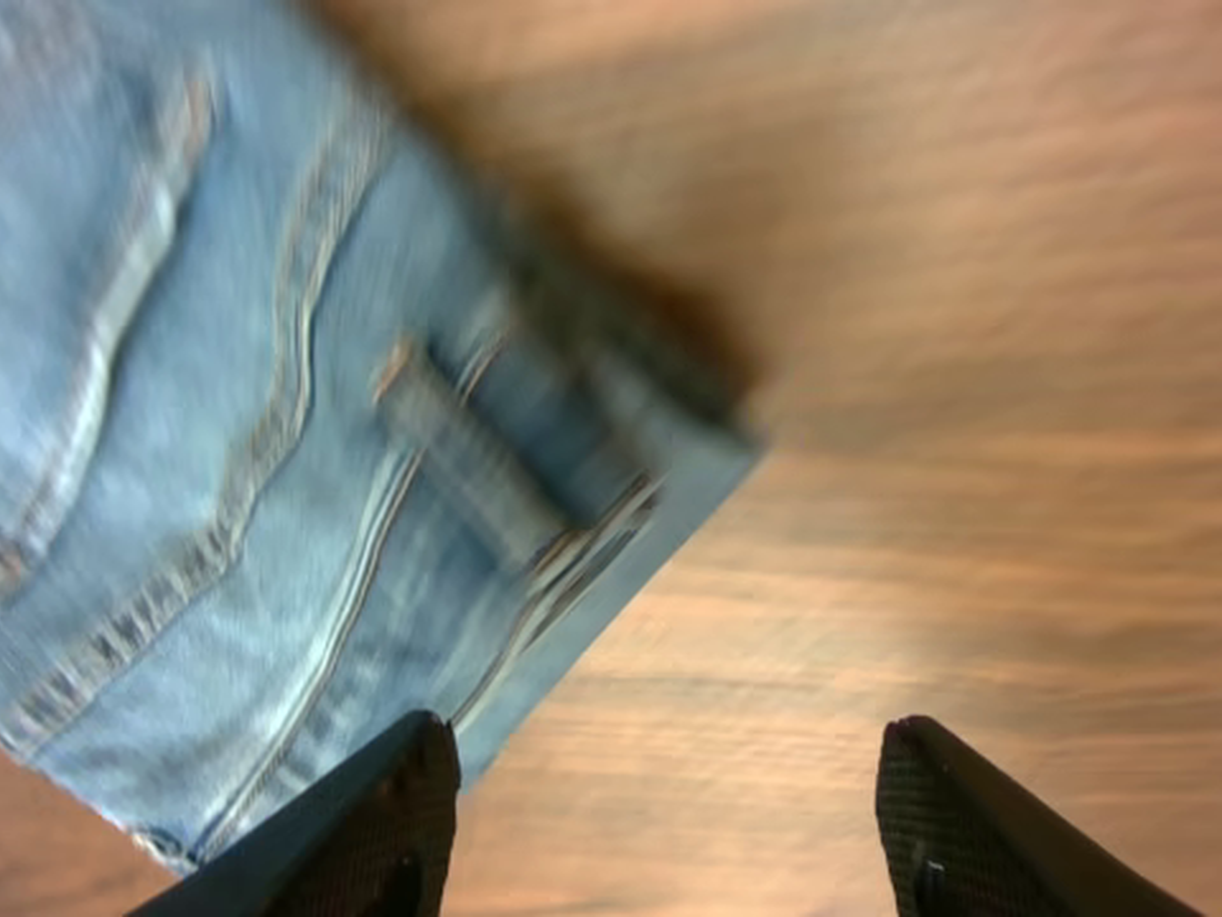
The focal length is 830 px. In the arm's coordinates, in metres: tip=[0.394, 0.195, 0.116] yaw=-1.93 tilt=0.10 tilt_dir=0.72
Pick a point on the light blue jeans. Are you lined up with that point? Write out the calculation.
Light blue jeans: at (296, 454)
Where the gripper would land: (710, 407)
Offset right in the image: about -0.113 m
Offset up in the image: about -0.017 m
Image right, in the arm's axes = (cos(yaw), sin(yaw)) = (cos(-1.93), sin(-1.93)) = (-0.352, -0.936)
Image up, in the arm's axes = (-sin(yaw), cos(yaw)) = (0.936, -0.352)
Move = offset right * image right + offset up * image up = -0.113 * (-0.352, -0.936) + (-0.017) * (0.936, -0.352) = (0.024, 0.112) m
New position = tip + move = (0.394, 0.195) + (0.024, 0.112) = (0.418, 0.307) m
Length of the move = sqrt(0.024^2 + 0.112^2) = 0.115 m
Lined up (within 0.02 m)? 0.115 >= 0.02, so no
